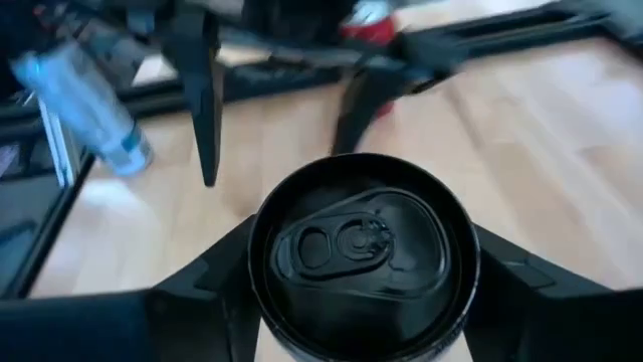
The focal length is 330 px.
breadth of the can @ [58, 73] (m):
0.062
